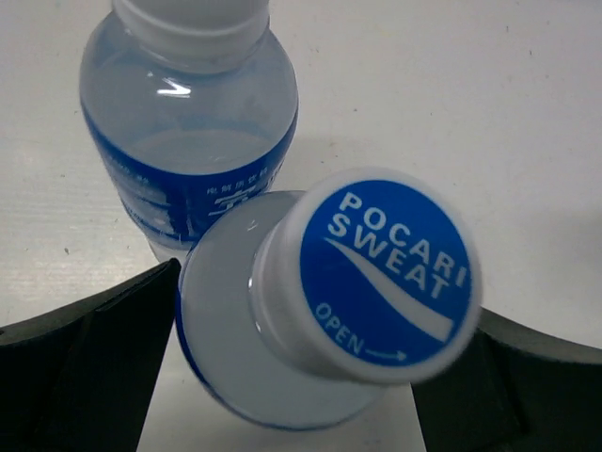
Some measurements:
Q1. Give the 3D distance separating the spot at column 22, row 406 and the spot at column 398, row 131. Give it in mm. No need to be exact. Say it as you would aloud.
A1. three hundred six millimetres

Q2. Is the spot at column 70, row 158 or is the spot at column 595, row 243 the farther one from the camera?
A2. the spot at column 595, row 243

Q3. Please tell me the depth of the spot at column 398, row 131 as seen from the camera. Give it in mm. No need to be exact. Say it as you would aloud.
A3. three hundred fifteen millimetres

